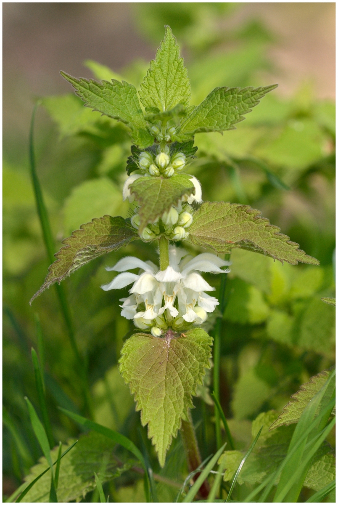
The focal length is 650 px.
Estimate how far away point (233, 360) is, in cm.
30.6
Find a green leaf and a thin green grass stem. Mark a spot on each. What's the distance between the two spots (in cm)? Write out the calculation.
Green leaf: pixel (164, 379), depth ≈ 19.9 cm
Thin green grass stem: pixel (52, 258), depth ≈ 27.2 cm
Offset across the image ≈ 6.0 cm
Depth offset = 27.2 − 19.9 = 7.3 cm
Total distance = √(offset across the image² + depth offset²) = √(6.0² + 7.3²) = 9.4 cm
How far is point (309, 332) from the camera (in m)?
0.273
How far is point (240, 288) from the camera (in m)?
0.297
